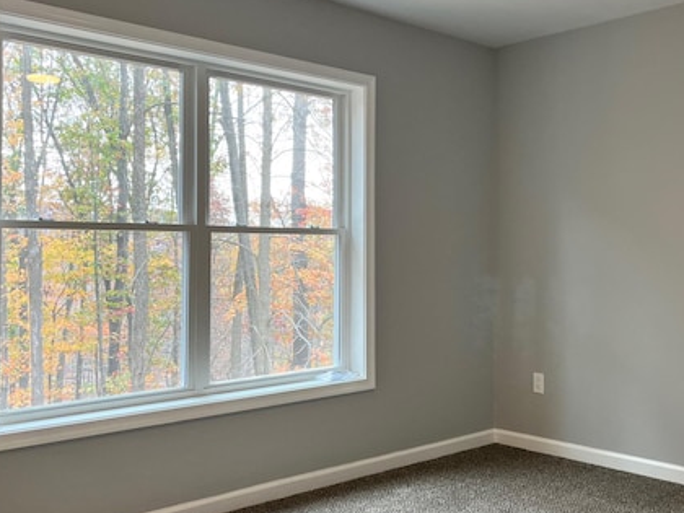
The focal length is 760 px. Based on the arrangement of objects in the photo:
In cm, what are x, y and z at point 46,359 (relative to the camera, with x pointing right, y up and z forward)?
(-119, -41, 318)

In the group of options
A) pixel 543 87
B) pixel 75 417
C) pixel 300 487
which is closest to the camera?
pixel 75 417

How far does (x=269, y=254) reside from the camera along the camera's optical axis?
151 inches

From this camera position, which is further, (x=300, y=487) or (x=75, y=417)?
(x=300, y=487)

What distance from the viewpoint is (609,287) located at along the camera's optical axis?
4.15 m

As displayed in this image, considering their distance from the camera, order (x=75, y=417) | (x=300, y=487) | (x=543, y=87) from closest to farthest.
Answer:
(x=75, y=417)
(x=300, y=487)
(x=543, y=87)

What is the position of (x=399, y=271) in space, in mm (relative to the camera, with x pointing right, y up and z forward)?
(328, -82, 4252)

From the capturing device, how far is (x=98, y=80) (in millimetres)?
3291

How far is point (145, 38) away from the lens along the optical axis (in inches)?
129

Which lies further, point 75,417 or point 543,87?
point 543,87

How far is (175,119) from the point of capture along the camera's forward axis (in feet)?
11.5

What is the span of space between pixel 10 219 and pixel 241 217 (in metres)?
1.05

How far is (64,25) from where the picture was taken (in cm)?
307

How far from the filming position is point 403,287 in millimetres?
4273

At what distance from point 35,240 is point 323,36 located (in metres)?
1.73

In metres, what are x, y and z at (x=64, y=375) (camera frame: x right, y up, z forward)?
(-1.14, -0.49, 3.23)

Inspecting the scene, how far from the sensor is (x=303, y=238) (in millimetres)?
3998

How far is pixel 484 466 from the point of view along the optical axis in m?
4.20

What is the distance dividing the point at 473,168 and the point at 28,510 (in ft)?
9.79

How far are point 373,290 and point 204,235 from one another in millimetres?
1026

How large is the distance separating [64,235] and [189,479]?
3.94 ft

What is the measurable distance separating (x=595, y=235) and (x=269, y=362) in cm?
195
